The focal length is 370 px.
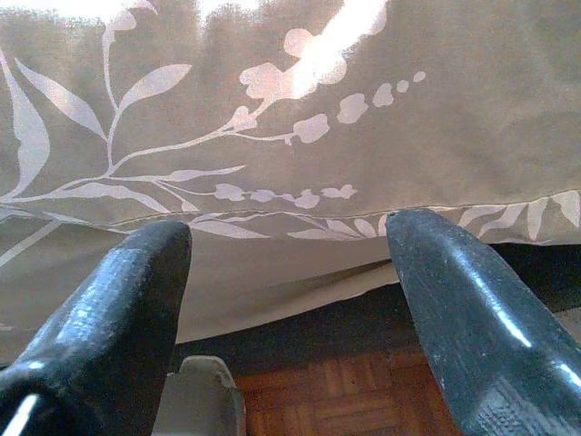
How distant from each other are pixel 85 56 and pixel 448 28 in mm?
133

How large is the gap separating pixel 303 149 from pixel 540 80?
0.10 metres

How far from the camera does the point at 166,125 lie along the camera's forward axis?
0.15 metres

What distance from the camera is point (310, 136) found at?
156 millimetres

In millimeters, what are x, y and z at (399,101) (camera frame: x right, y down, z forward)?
(45, -45, 146)

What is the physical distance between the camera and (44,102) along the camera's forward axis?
0.14m

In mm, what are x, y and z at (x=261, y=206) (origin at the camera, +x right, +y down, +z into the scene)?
(-13, -4, 193)

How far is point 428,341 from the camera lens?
0.08m

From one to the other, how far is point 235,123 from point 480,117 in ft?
0.34

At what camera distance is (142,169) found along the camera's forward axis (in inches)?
6.64

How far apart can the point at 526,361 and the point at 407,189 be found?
13.2cm

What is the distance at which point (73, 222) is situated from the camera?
199 mm

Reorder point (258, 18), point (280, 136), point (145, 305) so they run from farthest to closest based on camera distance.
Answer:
point (280, 136), point (258, 18), point (145, 305)

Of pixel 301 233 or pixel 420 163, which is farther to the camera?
pixel 301 233

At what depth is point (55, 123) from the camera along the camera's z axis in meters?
0.15

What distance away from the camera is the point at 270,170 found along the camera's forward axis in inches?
6.66

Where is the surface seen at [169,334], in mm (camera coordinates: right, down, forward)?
(-25, 26, 79)

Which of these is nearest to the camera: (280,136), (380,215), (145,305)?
(145,305)

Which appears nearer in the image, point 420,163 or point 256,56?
point 256,56

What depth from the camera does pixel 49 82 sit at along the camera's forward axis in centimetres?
13.9

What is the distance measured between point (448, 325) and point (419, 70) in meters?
0.10

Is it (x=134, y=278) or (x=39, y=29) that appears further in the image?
(x=39, y=29)

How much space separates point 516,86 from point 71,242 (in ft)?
0.78
